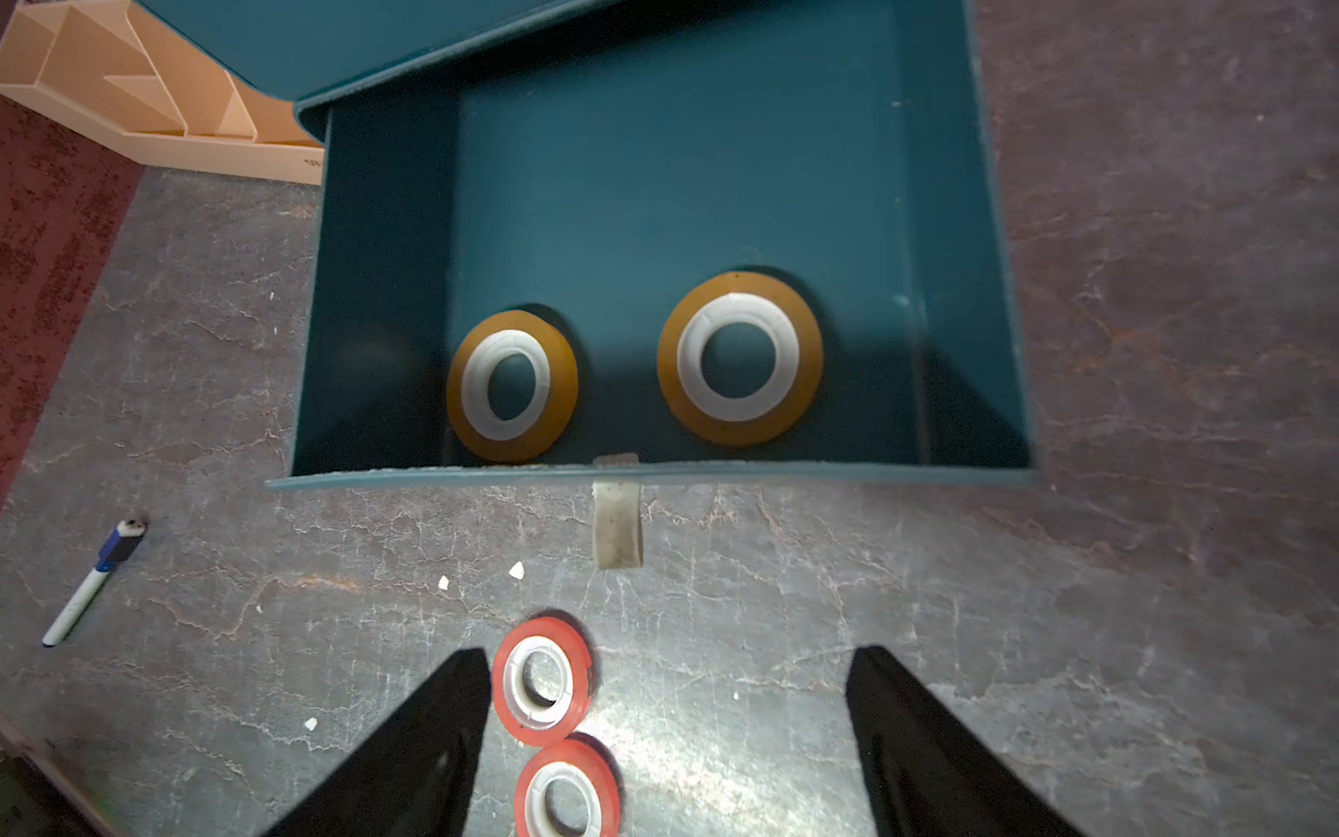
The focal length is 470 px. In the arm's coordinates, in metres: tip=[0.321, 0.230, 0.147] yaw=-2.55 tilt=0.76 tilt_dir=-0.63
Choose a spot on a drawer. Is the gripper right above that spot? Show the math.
Drawer: at (964, 291)
Going straight down, the gripper lands at: (752, 595)
Error right in the picture ≈ 0.067 m
Error up in the picture ≈ 0.079 m
Picture right, in the arm's axes = (cos(yaw), sin(yaw)) = (cos(-2.55), sin(-2.55)) = (-0.830, -0.558)
Picture up, in the arm's axes = (-sin(yaw), cos(yaw)) = (0.558, -0.830)
Move = error right · picture right + error up · picture up = 0.067 · (-0.830, -0.558) + 0.079 · (0.558, -0.830) = (-0.012, -0.103) m
Goal = tip + move = (0.321, 0.230) + (-0.012, -0.103) = (0.309, 0.127) m
Distance to move = √((-0.012)² + (-0.103)²) = 0.104 m
Lined up (within 0.02 m)? 0.104 ≥ 0.02, so no
